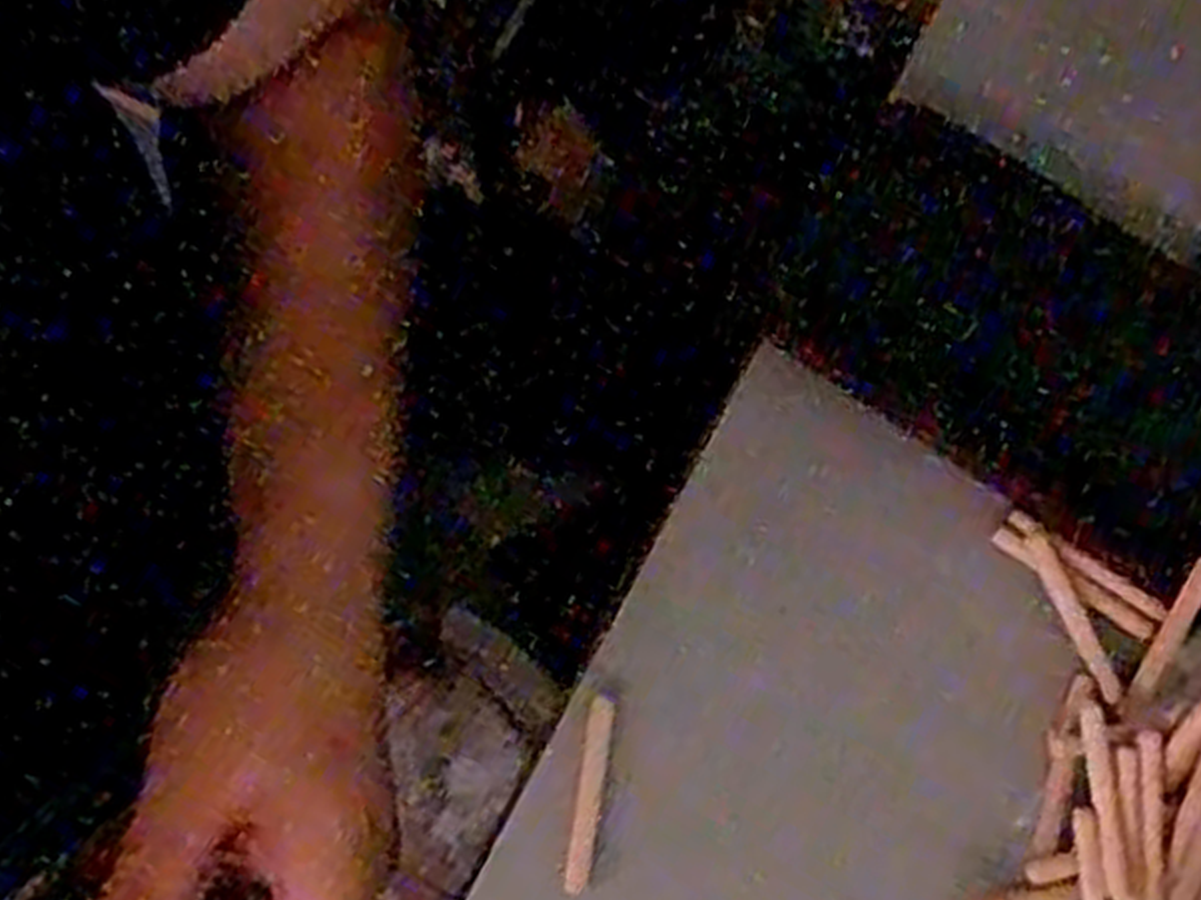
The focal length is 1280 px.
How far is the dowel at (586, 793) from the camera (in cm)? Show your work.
Edges: (605, 691), (573, 896)
Real size ≈ 5.3 cm
Apparent size = √((605 − 573)² + (896 − 691)²) = 207 px
Depth = focal length × real size / apparent size = 1280 × 5.3 / 207 = 32.8 cm
